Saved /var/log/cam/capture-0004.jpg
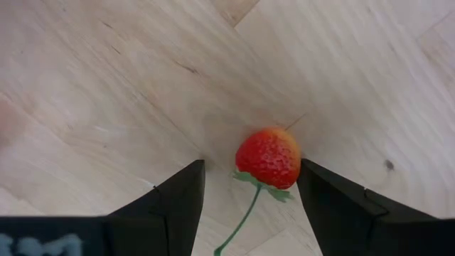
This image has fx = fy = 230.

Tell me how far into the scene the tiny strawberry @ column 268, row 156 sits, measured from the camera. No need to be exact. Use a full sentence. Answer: In camera coordinates, the tiny strawberry @ column 268, row 156 has a depth of 9 cm.
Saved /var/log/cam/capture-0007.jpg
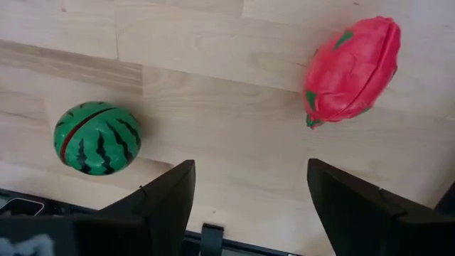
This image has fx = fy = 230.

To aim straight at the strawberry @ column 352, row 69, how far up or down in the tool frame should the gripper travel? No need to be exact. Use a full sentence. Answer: According to the wrist camera, the strawberry @ column 352, row 69 sits relative to the claw's center line at 4 cm up.
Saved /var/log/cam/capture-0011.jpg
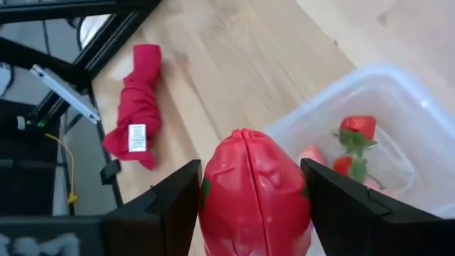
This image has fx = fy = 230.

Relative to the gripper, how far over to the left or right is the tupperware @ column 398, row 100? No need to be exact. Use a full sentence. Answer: Centering the tool tip on the tupperware @ column 398, row 100 calls for a sideways translation of 12 cm to the right.
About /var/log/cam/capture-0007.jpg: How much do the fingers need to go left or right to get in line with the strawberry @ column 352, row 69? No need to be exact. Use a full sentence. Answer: Taken left-right from the claw, the strawberry @ column 352, row 69 is located 6 cm to the right.
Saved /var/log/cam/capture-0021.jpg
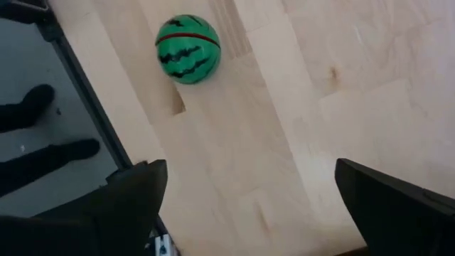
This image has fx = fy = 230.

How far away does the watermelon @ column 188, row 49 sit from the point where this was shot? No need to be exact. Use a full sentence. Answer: The watermelon @ column 188, row 49 is at a depth of 19 cm.
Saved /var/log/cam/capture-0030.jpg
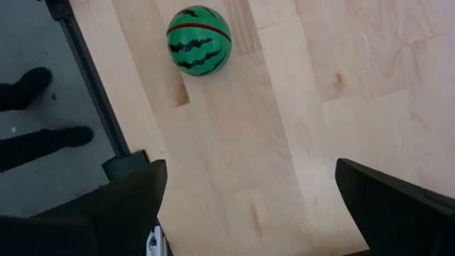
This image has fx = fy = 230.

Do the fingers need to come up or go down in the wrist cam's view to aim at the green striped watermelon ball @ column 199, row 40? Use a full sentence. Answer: Aiming the end effector at the green striped watermelon ball @ column 199, row 40 requires, in the camera image, a move up.
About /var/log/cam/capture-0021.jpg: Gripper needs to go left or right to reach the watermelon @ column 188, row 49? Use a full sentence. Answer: With respect to the fingers, the watermelon @ column 188, row 49 is located on the left.
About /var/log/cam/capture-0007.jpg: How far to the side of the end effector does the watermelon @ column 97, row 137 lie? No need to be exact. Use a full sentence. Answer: The lateral shift required before the jaws line up with the watermelon @ column 97, row 137 is 10 cm to the left.
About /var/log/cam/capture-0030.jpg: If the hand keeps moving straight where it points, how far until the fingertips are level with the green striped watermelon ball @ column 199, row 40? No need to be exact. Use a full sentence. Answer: Depth-wise, along the approach, the green striped watermelon ball @ column 199, row 40 lies in front of the fingers by 11 cm.
